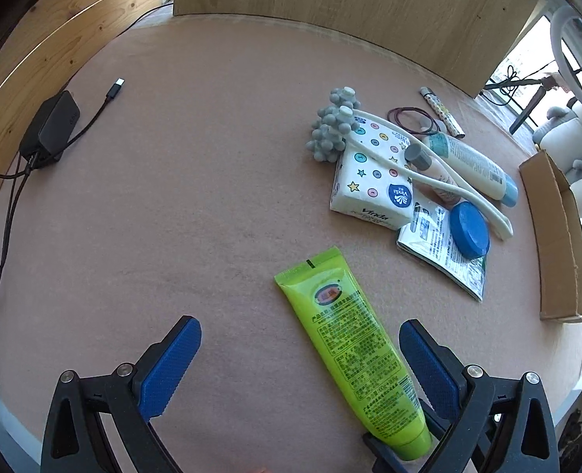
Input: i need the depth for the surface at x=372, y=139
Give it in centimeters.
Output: 15.8
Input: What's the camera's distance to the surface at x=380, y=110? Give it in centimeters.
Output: 21.2
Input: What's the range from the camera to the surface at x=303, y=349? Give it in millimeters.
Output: 132
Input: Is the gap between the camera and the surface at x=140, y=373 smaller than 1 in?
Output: No
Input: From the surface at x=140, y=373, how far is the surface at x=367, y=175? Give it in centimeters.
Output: 15.9
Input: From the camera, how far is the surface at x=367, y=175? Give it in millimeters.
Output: 146
